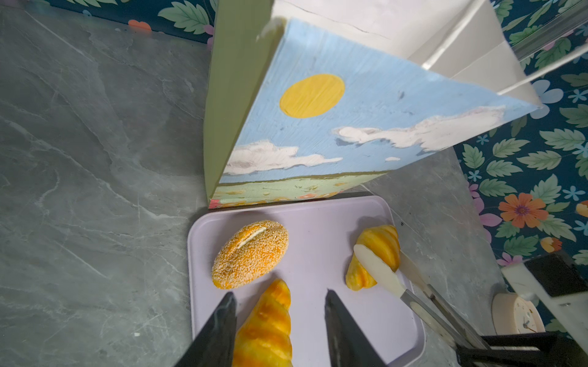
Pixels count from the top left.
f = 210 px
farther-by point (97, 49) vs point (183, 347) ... 5.4 cm
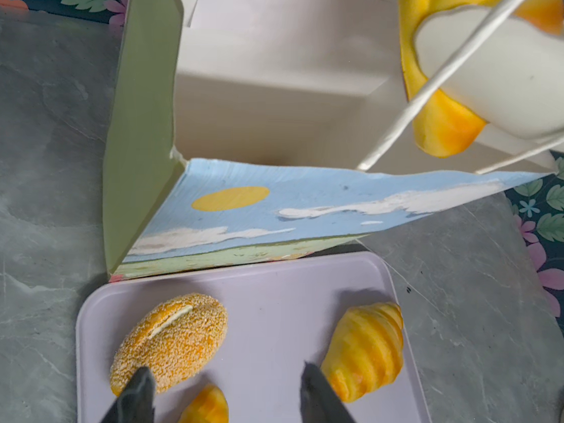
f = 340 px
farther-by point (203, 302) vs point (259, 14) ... 12.8 cm
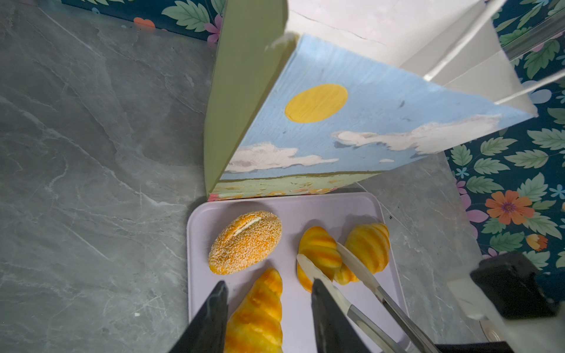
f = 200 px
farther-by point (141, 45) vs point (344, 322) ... 25.6 cm
